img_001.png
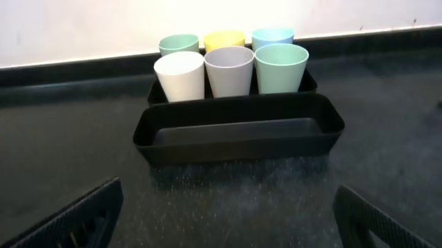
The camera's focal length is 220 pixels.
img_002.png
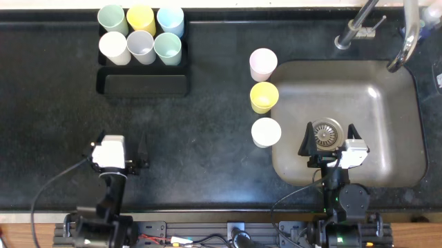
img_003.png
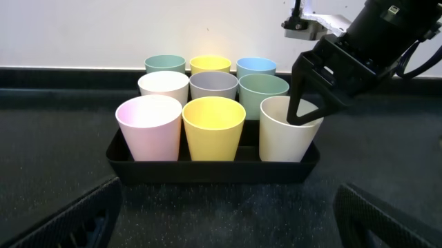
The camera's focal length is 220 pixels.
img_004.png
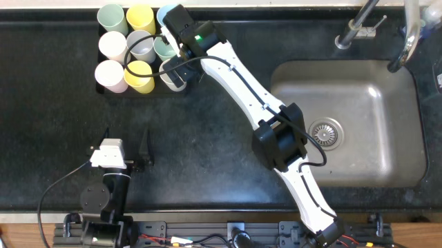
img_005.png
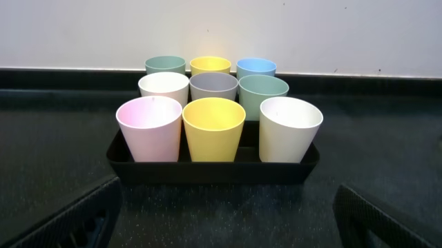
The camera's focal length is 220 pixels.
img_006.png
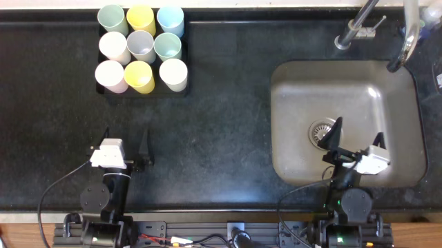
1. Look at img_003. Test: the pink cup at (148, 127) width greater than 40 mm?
yep
